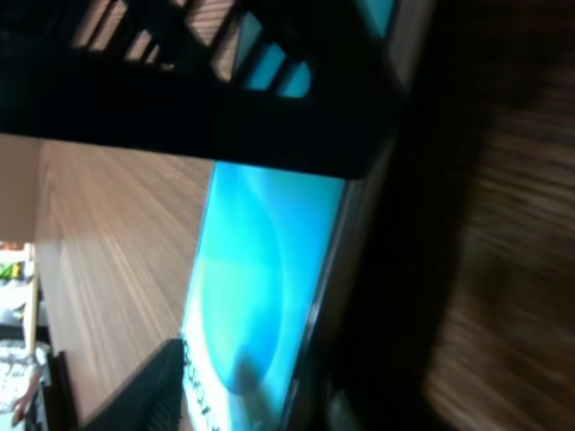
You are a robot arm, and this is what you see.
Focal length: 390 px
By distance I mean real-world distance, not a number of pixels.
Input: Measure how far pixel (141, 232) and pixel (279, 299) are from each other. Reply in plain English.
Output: The segment joining pixel (141, 232) and pixel (279, 299) has a length of 14.8 cm.
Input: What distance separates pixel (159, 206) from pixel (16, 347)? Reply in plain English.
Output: Measured in 3D, the distance from pixel (159, 206) to pixel (16, 347) is 240.2 cm.
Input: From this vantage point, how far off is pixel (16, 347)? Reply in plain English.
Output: Relative to the camera, pixel (16, 347) sits at a depth of 197.3 cm.
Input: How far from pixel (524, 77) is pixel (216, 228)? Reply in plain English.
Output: distance from pixel (216, 228) to pixel (524, 77) is roughly 7.3 cm
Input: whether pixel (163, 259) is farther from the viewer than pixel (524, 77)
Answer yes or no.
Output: yes
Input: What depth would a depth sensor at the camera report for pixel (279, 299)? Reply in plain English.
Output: Relative to the camera, pixel (279, 299) sits at a depth of 8.2 cm.
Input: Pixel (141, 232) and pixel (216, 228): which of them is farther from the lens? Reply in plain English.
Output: Of pixel (141, 232) and pixel (216, 228), the one with the larger depth is pixel (141, 232).
